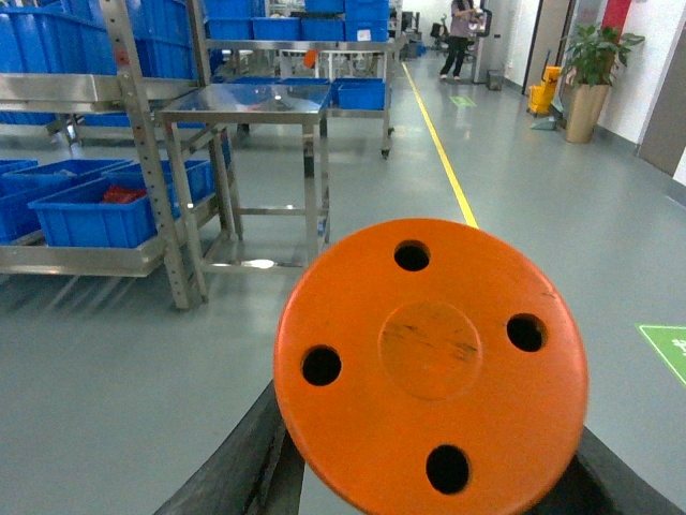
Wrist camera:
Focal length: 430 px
What's the distance to the surface at [401, 396] from the camera position? Approximately 65 millimetres
What's the distance to the orange cap near [429, 361] from the camera position? Approximately 65 millimetres
What's the distance to the surface at [487, 394] from the camera position? Approximately 64 millimetres
What's the distance to the surface at [225, 458] from the camera position? Approximately 67 millimetres
What's the distance to the surface at [107, 84] from the camera position? Approximately 1227 millimetres
